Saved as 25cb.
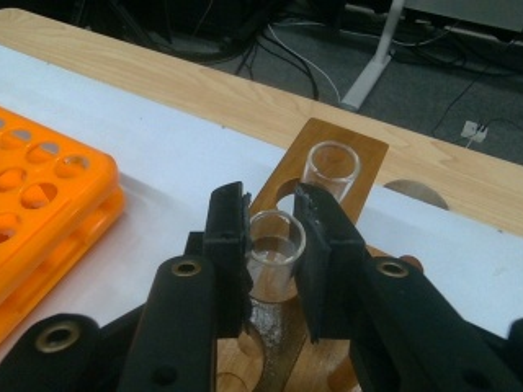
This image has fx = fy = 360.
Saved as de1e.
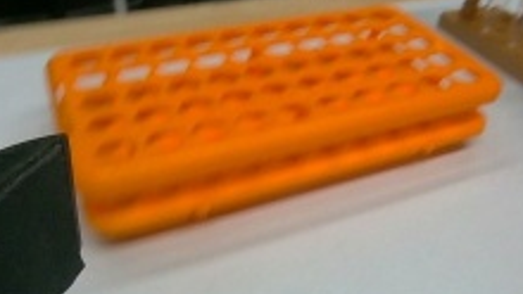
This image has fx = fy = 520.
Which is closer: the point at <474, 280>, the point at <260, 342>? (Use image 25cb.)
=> point at <260, 342>
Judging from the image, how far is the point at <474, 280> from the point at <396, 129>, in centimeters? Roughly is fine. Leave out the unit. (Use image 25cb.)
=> 16
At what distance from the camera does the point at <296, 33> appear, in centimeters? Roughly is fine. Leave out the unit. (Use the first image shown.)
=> 172
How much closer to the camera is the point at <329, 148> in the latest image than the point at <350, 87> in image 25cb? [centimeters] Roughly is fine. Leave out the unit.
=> 118
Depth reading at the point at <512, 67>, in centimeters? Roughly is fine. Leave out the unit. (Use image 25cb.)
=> 159
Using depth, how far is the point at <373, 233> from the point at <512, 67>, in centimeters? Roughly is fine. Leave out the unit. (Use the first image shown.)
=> 178
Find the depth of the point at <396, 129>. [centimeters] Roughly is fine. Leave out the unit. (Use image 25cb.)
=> 32
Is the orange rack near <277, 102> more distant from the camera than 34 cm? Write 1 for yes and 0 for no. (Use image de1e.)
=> 0
